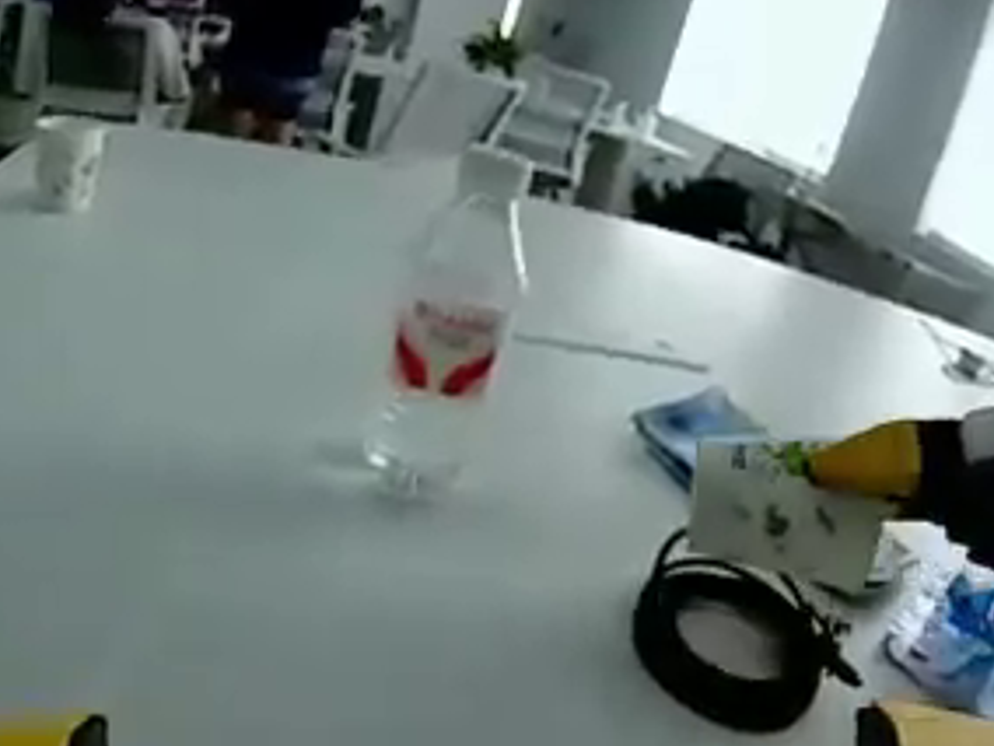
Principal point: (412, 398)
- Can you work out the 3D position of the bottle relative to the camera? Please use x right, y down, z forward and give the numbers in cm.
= 0.6, -5.7, 32.5
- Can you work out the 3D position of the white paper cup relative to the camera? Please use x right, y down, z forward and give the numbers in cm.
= -34.7, -24.1, 57.7
